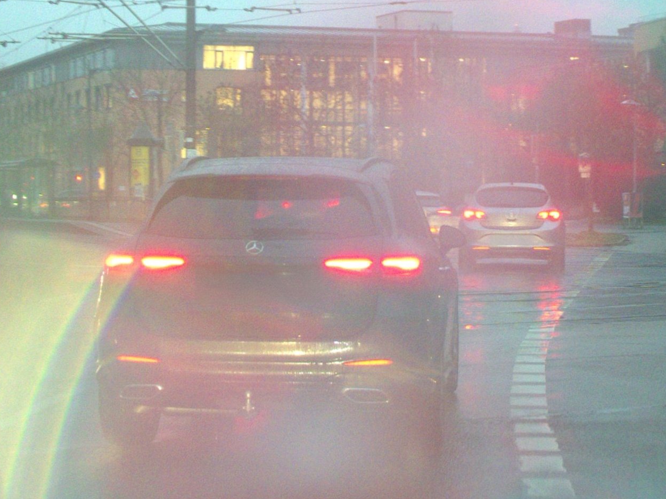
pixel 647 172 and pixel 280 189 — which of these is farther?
pixel 647 172

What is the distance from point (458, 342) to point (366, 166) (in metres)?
0.96

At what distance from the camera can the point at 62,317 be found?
8866mm

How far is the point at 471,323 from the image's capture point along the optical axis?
884 centimetres

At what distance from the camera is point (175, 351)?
29.2ft

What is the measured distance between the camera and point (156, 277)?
878 centimetres

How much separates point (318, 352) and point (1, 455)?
5.24 feet

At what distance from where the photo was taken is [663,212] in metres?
69.9

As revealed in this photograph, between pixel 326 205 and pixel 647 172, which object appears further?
pixel 647 172

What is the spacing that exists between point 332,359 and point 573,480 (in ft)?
4.50

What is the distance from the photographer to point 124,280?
889cm

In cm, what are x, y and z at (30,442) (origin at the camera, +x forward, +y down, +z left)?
(877, 92, 145)

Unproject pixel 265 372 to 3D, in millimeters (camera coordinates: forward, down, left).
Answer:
(8837, 589, 328)

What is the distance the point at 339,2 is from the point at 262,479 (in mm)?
2315

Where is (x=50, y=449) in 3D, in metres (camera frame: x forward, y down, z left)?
(8.75, 0.95, 1.36)

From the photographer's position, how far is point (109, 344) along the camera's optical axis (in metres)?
8.89

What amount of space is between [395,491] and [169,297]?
56.3 inches

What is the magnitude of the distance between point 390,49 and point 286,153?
715 millimetres

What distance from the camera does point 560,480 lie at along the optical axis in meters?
9.04

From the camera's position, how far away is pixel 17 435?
881 cm
